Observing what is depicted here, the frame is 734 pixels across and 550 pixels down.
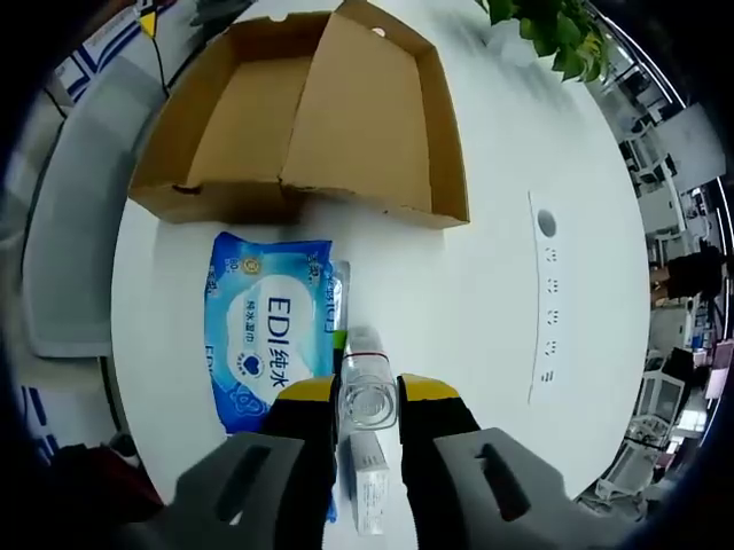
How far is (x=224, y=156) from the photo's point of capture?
22.2cm

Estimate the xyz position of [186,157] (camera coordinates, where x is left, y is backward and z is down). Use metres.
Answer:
(0.214, -0.202, -0.134)

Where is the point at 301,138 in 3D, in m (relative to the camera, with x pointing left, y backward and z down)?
(0.047, -0.148, -0.094)

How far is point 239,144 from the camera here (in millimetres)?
226

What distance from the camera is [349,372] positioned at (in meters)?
0.12

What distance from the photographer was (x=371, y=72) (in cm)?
20.1

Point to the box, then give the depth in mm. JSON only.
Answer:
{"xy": [310, 126], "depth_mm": 153}

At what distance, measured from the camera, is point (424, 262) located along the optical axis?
0.24m

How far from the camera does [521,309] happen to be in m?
0.24

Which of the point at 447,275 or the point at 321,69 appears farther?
the point at 447,275

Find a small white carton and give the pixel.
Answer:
[367, 495]

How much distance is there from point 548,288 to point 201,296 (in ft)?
1.36

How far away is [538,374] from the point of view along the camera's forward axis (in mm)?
239

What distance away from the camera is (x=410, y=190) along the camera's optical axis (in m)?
0.22

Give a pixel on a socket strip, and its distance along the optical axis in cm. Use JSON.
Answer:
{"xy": [544, 292], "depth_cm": 25.3}

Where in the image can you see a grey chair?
[69,229]

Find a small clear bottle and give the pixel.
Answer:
(367, 390)

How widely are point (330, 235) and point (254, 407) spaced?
0.574 feet

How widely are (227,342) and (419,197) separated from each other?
219mm

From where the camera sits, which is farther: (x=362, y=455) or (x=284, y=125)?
(x=284, y=125)

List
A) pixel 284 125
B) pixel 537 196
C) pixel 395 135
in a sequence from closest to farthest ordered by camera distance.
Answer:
1. pixel 395 135
2. pixel 284 125
3. pixel 537 196

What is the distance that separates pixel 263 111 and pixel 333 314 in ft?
0.86
